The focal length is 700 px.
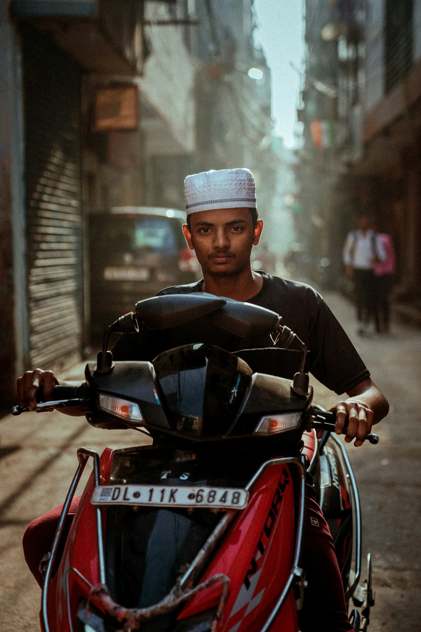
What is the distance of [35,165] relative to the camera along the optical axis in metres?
7.61

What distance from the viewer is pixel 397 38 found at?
16.1m

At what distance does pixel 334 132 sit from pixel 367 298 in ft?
57.6

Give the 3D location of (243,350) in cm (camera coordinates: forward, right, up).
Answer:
(200, 9, -10)

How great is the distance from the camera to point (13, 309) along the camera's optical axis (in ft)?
22.2

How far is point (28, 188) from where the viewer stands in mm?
7277

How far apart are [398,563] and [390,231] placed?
733 inches

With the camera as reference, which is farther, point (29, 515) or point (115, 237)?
point (115, 237)

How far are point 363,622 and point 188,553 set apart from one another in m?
1.21

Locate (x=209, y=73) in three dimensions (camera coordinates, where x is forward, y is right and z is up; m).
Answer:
(27.73, -0.04, 9.56)

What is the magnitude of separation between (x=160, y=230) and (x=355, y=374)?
27.6 feet

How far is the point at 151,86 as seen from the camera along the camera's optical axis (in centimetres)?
1397

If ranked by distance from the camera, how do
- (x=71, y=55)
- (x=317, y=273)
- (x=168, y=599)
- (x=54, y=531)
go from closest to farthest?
(x=168, y=599)
(x=54, y=531)
(x=71, y=55)
(x=317, y=273)

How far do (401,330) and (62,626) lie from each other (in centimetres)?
1158

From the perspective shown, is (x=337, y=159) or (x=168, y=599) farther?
(x=337, y=159)

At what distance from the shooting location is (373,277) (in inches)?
460

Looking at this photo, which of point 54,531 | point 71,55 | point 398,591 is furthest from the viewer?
point 71,55

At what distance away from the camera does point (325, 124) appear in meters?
28.1

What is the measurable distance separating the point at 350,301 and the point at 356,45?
9.58 meters

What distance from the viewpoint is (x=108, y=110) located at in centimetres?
1112

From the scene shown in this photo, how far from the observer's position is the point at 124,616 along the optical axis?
1.31 meters

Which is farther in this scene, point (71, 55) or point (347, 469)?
point (71, 55)

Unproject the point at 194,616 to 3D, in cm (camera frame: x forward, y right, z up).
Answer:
(134, -3, -57)
